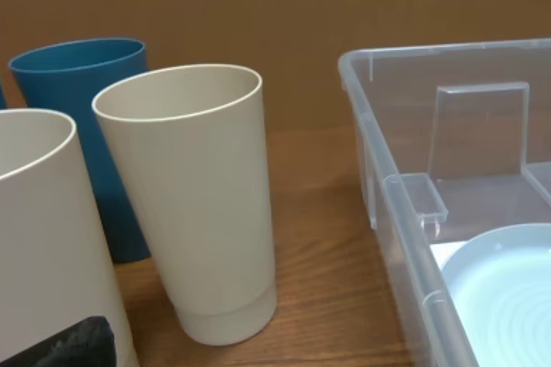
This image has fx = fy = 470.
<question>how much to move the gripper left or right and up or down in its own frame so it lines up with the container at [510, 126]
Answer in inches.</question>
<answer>The gripper should go 6.5in right and 3.4in down.</answer>
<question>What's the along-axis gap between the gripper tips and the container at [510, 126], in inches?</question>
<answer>Close to 14.5in.</answer>
